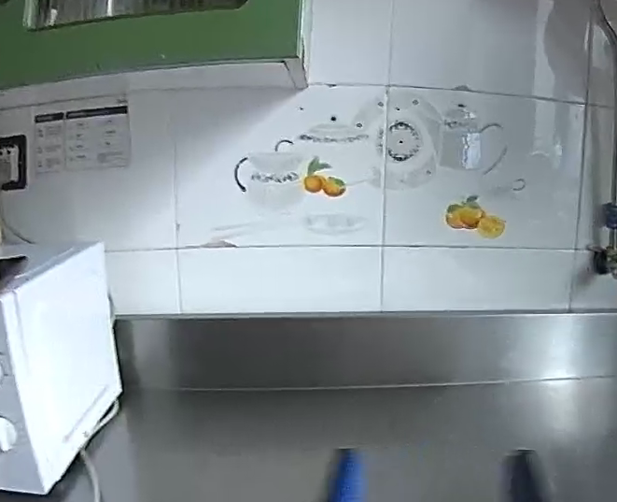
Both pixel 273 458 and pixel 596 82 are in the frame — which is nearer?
pixel 273 458

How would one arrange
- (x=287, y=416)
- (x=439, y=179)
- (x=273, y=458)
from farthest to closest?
(x=439, y=179)
(x=287, y=416)
(x=273, y=458)

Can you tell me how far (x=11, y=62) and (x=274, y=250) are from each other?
50.4cm

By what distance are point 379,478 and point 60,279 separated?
1.538ft

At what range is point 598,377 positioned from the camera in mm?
917

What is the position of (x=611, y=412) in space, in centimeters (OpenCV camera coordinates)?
(46.4, 24.6, 77.5)

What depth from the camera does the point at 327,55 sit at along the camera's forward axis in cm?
85.9

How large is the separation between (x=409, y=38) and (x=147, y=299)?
587 millimetres

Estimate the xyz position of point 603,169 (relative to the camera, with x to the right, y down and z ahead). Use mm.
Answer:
(487, -149, 874)

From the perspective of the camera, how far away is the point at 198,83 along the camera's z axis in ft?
2.807

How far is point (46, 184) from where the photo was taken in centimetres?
89.7

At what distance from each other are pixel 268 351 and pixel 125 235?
303 mm

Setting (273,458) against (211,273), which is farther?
(211,273)

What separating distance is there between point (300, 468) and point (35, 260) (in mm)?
435

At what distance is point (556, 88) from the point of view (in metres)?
0.853

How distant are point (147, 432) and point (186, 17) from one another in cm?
55.2

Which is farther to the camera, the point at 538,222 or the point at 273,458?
the point at 538,222

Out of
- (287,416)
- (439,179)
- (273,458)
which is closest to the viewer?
(273,458)

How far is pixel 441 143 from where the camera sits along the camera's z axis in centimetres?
87.9

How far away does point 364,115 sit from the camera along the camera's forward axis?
0.874 metres

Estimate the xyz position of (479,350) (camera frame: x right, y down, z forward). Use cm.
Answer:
(28.2, 16.3, 91.6)

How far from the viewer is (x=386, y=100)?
869 millimetres

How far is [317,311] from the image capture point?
0.929 metres
